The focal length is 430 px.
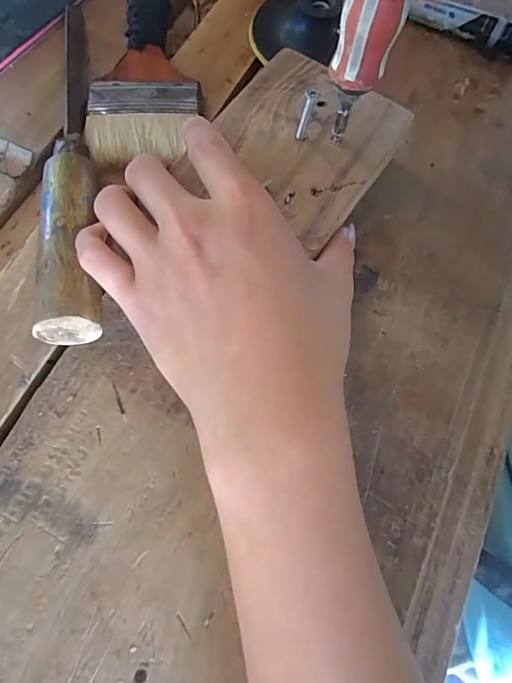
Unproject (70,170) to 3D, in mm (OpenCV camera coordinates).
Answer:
(-101, -94, 222)

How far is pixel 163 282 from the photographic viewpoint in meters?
0.173

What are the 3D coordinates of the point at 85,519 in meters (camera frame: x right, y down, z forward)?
(-0.080, 0.081, 0.207)

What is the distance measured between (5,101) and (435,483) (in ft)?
1.144

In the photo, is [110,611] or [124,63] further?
[124,63]

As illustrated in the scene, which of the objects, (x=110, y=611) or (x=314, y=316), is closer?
(x=314, y=316)

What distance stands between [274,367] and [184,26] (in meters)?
0.315

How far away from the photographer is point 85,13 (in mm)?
294

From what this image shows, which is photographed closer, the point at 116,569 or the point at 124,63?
the point at 116,569

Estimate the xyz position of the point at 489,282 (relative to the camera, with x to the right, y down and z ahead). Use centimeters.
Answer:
(13.4, -3.6, 25.7)

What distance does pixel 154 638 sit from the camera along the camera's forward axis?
0.646 ft

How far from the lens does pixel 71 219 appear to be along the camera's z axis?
210 millimetres

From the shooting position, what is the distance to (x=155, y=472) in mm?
214

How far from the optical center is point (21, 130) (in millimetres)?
265

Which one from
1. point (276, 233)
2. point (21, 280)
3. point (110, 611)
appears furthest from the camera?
point (21, 280)

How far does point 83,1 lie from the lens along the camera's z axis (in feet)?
0.961

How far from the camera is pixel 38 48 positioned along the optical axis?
283mm

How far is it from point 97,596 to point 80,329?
0.118 metres

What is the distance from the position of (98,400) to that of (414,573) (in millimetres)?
169

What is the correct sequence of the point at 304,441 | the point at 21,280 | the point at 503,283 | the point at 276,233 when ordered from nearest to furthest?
the point at 304,441 < the point at 276,233 < the point at 21,280 < the point at 503,283

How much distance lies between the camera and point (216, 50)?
0.294m

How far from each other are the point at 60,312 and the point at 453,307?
0.682ft

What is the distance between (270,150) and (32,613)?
0.810ft
